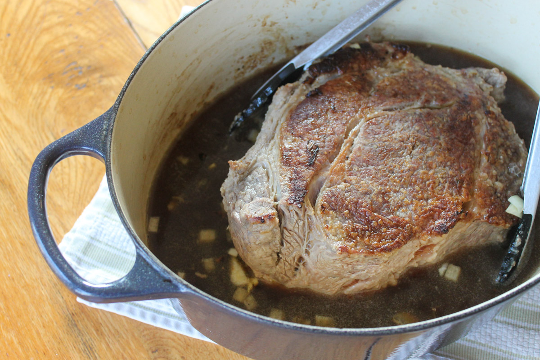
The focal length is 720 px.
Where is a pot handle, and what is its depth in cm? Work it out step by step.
Pixel: (143, 265)
Opposite edges: (49, 145), (128, 300)
Apparent span = √((128 − 49)² + (300 − 145)²) = 174 px
Real span ≈ 10.5 cm
Depth = focal length × real span / apparent span = 720 × 10.5 / 174 = 43.4 cm
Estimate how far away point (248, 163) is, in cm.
53.8
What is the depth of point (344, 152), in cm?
52.5
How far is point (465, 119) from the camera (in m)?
0.55
